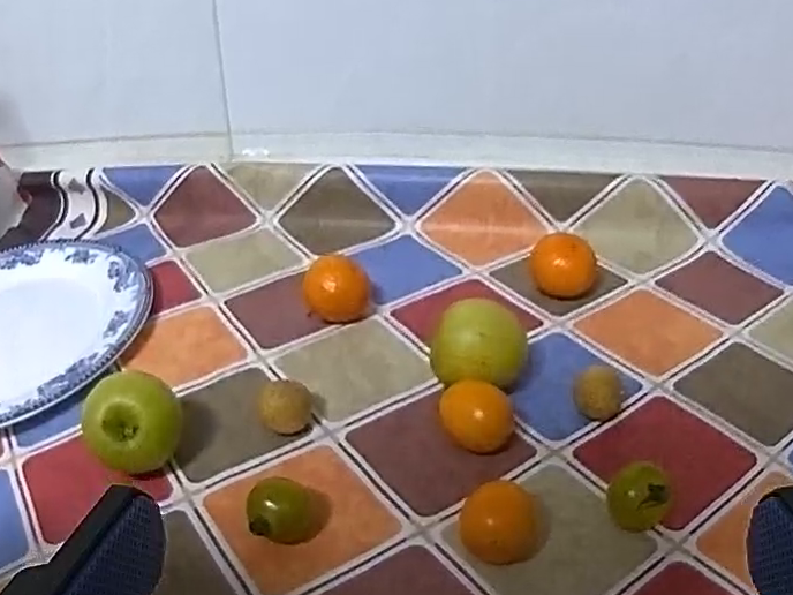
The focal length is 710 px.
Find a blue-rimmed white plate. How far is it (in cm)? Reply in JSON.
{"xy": [27, 324], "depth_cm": 41.6}
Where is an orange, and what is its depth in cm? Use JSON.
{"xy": [500, 512], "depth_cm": 27.3}
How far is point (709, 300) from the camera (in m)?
0.445
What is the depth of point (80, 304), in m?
0.434
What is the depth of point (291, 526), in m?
0.278
